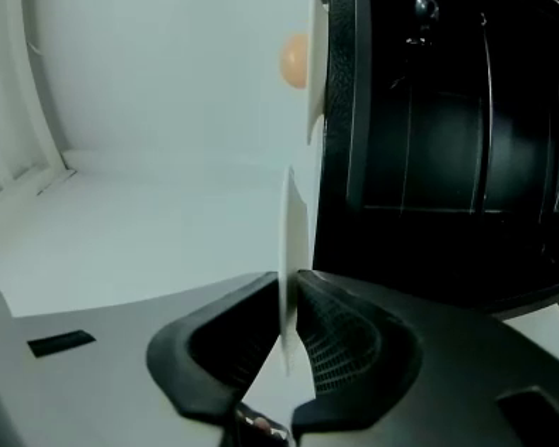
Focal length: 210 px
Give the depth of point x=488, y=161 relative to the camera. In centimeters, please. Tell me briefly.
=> Point x=488, y=161 has a depth from the camera of 34.8 centimeters.
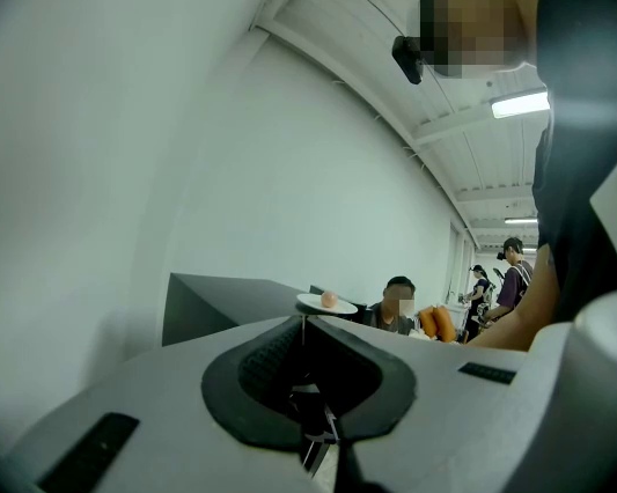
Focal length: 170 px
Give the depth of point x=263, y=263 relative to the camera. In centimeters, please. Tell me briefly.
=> Point x=263, y=263 has a depth from the camera of 99.3 centimeters.
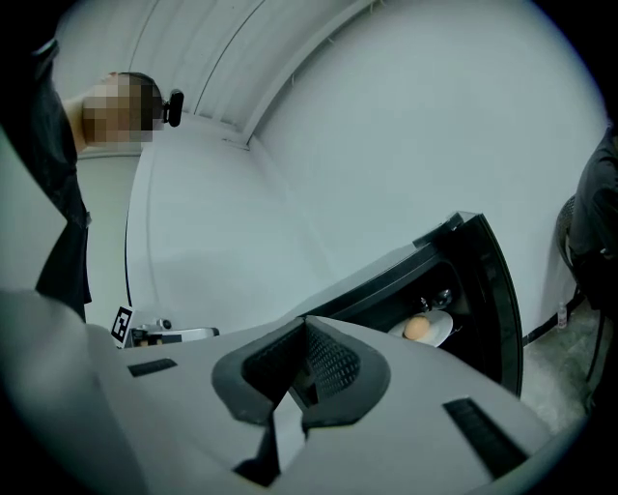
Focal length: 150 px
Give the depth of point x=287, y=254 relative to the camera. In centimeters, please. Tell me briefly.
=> Point x=287, y=254 has a depth from the camera of 96.0 centimeters.
